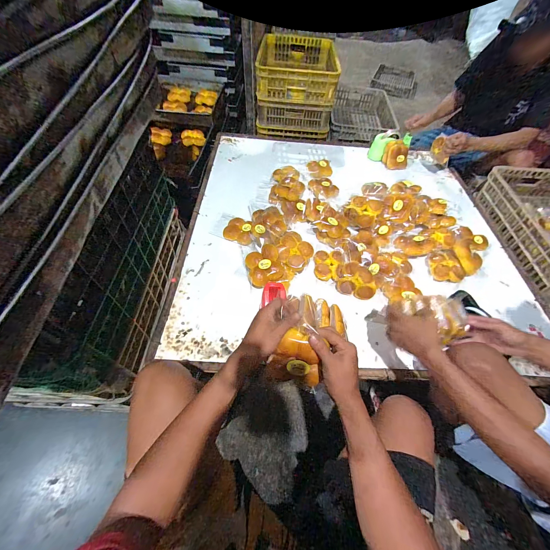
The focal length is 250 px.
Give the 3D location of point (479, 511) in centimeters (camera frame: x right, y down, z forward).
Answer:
(64.2, 74.1, 78.6)

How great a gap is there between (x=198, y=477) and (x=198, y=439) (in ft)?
0.387

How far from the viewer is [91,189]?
37.2cm

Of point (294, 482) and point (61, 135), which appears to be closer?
point (61, 135)

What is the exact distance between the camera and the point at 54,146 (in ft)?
0.973

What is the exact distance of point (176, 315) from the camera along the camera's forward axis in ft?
2.498

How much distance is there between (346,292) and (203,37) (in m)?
1.566

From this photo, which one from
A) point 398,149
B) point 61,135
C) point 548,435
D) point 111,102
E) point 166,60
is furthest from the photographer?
point 166,60

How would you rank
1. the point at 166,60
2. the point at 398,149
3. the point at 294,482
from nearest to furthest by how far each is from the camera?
the point at 294,482 → the point at 398,149 → the point at 166,60

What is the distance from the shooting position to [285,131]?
1451mm

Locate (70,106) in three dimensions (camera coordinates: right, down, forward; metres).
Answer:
(-0.262, -0.215, 0.321)

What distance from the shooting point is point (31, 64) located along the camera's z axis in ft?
0.871

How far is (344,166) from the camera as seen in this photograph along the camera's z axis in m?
1.292

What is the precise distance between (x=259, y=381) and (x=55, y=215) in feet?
2.651

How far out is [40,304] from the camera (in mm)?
291

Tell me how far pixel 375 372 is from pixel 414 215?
61.1 centimetres

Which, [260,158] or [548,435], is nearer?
[548,435]

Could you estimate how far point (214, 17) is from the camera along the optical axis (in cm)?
129.9

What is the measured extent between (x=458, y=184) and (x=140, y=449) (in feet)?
5.077

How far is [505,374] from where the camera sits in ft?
1.731

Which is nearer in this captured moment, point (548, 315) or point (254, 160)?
point (548, 315)

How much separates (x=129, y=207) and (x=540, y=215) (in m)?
1.381

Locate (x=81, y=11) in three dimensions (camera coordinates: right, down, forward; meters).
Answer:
(-0.261, -0.355, 0.339)
